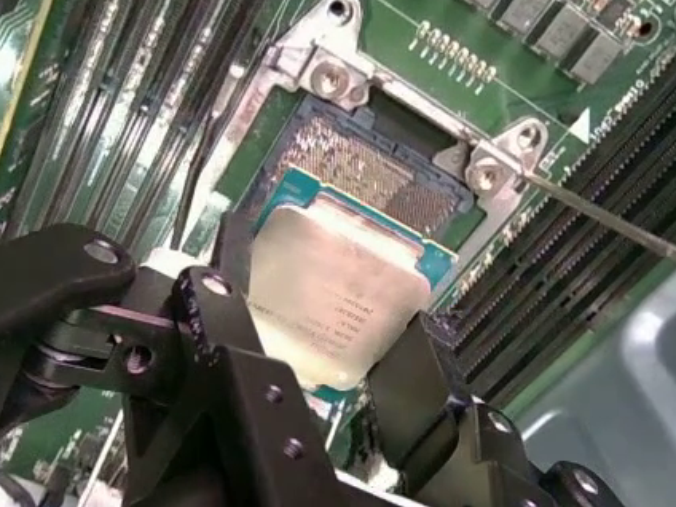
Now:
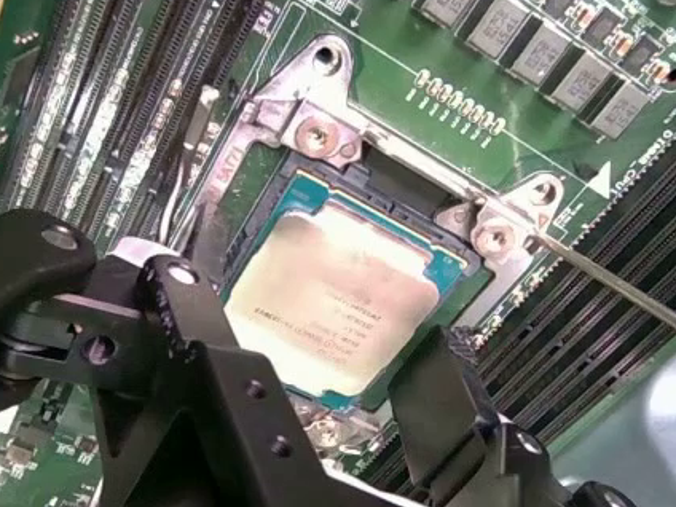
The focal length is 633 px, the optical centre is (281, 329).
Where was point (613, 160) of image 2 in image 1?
[591, 107]
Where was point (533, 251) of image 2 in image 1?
[521, 190]
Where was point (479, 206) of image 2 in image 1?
[472, 146]
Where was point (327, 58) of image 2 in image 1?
[340, 10]
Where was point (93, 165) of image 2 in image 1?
[130, 104]
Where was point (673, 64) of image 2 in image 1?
[644, 19]
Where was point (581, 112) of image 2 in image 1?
[562, 60]
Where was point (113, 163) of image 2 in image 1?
[149, 103]
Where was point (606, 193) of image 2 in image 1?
[586, 138]
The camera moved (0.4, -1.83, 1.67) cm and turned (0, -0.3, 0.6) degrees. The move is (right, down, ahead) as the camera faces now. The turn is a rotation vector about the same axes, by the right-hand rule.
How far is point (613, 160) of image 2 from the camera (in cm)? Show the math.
Same point in image 1: (591, 107)
Lens distortion: small
With the camera's turn undone = (591, 107) rotated by (0, 0.3, -0.6) degrees = (593, 103)
Parallax in y = 103 - 160 = -57 px
Pixels from centre = 103 - 329 = -226 px
Depth = (focal length × move down - pixels from centre × move ahead) / parallax = (633 × (-1.83) - (-226) × 1.67) / (-57) = (-1158.39 - (-377.42)) / (-57) = -780.97 / (-57) = 13.7 cm
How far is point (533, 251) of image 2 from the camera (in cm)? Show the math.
Same point in image 1: (521, 190)
Lens distortion: small
With the camera's turn undone = (521, 190) rotated by (0, 0.3, -0.6) degrees = (523, 187)
Parallax in y = 187 - 251 = -64 px
Pixels from centre = 187 - 329 = -142 px
Depth = (focal length × move down - pixels from centre × move ahead) / parallax = (633 × (-1.83) - (-142) × 1.67) / (-64) = (-1158.39 - (-237.14)) / (-64) = -921.25 / (-64) = 14.4 cm
